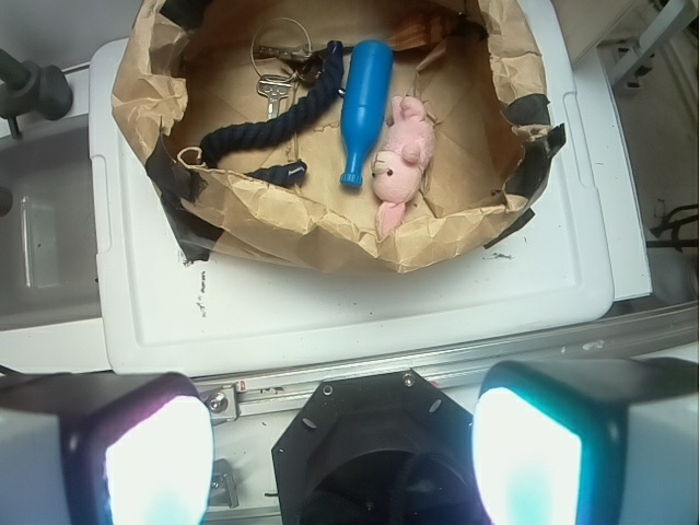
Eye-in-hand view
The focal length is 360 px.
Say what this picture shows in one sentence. A robot gripper is in front of an open brown paper bag with a few small items inside, including a soft toy and a bottle.
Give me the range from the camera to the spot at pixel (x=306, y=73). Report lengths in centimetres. 29.4 cm
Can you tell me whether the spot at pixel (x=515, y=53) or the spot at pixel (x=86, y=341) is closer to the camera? the spot at pixel (x=515, y=53)
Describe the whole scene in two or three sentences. An open brown paper bag with a rolled edge and dark tape on it sits on a white plastic surface, holding a blue bottle, a pink stuffed toy, a dark rope and some keys on a ring. Two gripper fingers with brightly glowing faces reach in from the bottom of the view. A grey basin-like area is on the left.
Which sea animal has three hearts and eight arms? The octopus has three hearts and eight arms.
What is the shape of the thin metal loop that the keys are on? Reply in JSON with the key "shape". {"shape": "round"}
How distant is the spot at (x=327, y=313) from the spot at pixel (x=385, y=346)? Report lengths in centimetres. 5.2 cm
